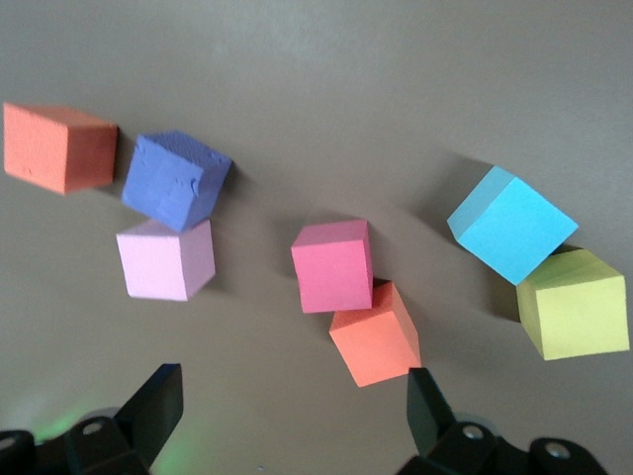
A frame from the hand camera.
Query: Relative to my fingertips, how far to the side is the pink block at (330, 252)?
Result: Should be 19 millimetres to the right.
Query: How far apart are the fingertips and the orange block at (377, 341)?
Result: Close to 174 millimetres.
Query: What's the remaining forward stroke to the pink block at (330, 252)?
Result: Around 146 millimetres forward.
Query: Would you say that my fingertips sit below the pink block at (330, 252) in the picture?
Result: Yes.
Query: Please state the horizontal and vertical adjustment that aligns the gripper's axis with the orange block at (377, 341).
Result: Shift 59 millimetres to the right and 37 millimetres down.
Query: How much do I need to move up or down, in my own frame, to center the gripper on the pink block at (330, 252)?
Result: 41 millimetres up relative to the gripper axis.
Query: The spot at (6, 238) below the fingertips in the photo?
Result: No.
